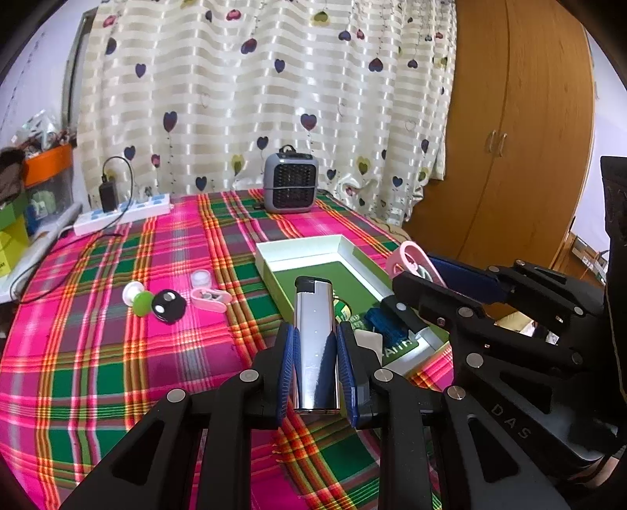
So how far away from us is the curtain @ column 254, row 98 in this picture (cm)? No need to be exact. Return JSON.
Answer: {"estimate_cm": 59}
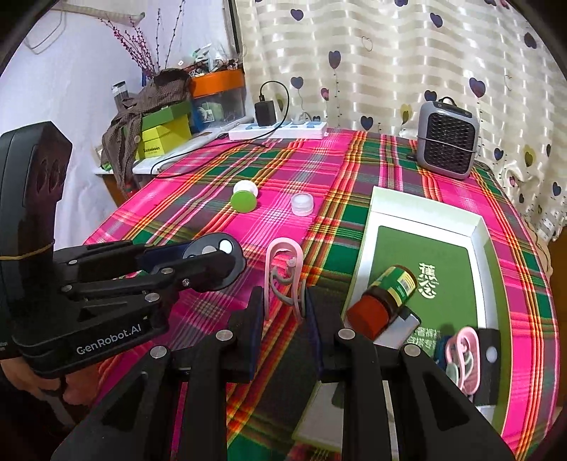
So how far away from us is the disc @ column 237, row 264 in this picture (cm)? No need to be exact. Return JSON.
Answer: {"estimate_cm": 15}
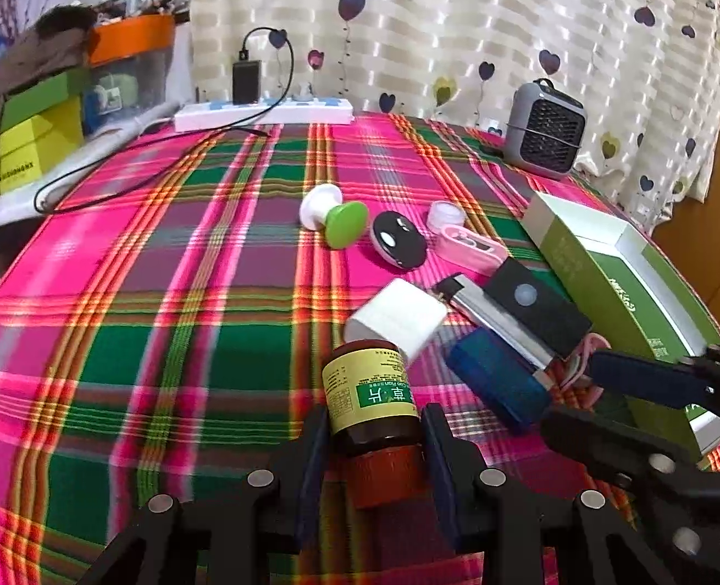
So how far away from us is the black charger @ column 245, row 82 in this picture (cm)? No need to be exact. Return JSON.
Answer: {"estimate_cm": 39}
